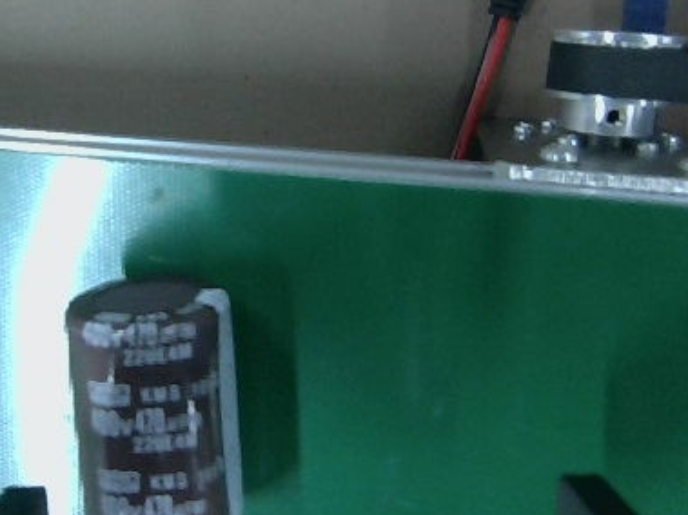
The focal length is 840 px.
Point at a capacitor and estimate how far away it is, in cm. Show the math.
Location: (151, 343)
Edge pixels: (78, 443), (237, 429)
Size in pixels = sqrt((237 - 78)^2 + (443 - 429)^2) = 160 px
Real size ≈ 3.0 cm
Distance from the camera = focal length * real size / size in pixels = 840 * 3.0 / 160 = 15.8 cm
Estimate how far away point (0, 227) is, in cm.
17.5
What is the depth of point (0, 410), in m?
0.18
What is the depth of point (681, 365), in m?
0.15
